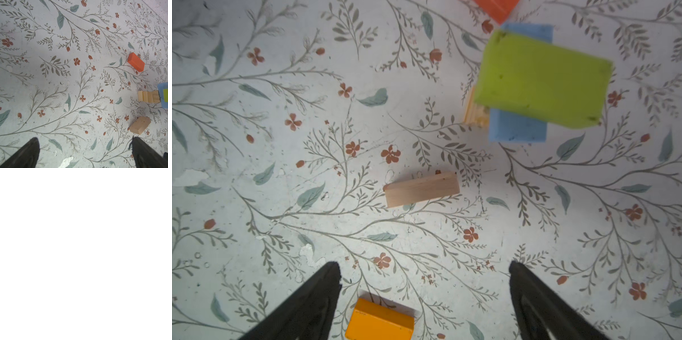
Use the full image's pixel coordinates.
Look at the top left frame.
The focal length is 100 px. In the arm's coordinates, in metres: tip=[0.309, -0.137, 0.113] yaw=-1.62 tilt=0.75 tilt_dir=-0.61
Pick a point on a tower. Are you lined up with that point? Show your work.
Tower: pixel (167, 96)
Going straight down, the gripper lands at: (60, 123)
Gap right in the picture ≈ 0.233 m
Gap up in the picture ≈ 0.050 m
Picture right, in the arm's axes = (cos(yaw), sin(yaw)) = (cos(-1.62), sin(-1.62)) = (-0.049, -0.999)
Picture up, in the arm's axes = (-sin(yaw), cos(yaw)) = (0.999, -0.049)
Move = gap right · picture right + gap up · picture up = 0.233 · (-0.049, -0.999) + 0.050 · (0.999, -0.049) = (0.039, -0.235) m
Target = tip + move = (0.309, -0.137) + (0.039, -0.235) = (0.348, -0.372) m
Distance to move = √(0.039² + (-0.235)²) = 0.238 m
Lined up (within 0.02 m)? 0.238 ≥ 0.02, so no
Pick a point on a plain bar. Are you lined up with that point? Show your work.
Plain bar: pixel (140, 125)
Going straight down, the gripper lands at: (60, 123)
Gap right in the picture ≈ 0.208 m
Gap up in the picture ≈ -0.021 m
Picture right, in the arm's axes = (cos(yaw), sin(yaw)) = (cos(-1.62), sin(-1.62)) = (-0.049, -0.999)
Picture up, in the arm's axes = (-sin(yaw), cos(yaw)) = (0.999, -0.049)
Move = gap right · picture right + gap up · picture up = 0.208 · (-0.049, -0.999) + (-0.021) · (0.999, -0.049) = (-0.031, -0.207) m
Target = tip + move = (0.309, -0.137) + (-0.031, -0.207) = (0.278, -0.344) m
Distance to move = √((-0.031)² + (-0.207)²) = 0.209 m
Lined up (within 0.02 m)? 0.209 ≥ 0.02, so no
